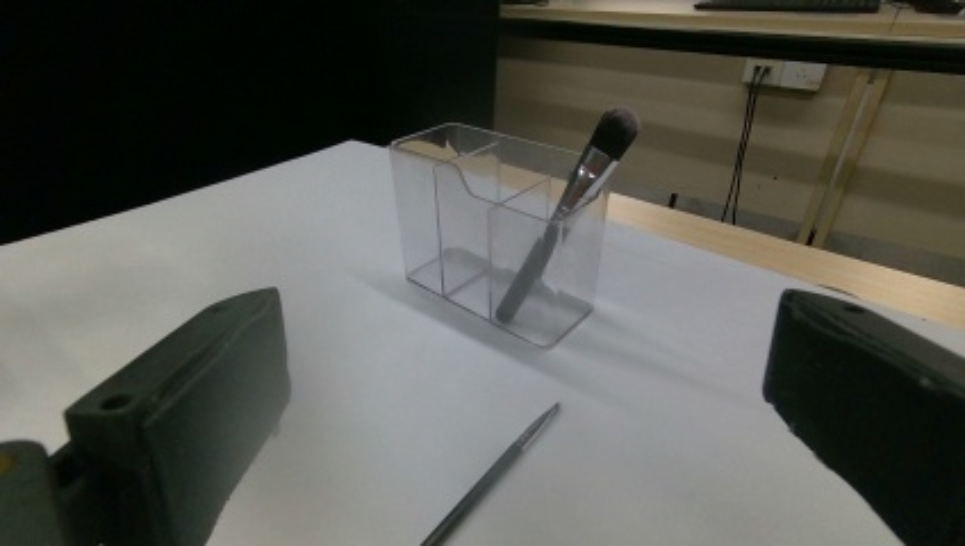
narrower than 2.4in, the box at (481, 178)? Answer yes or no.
no
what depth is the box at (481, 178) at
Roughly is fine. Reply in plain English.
The box at (481, 178) is at a depth of 32cm.
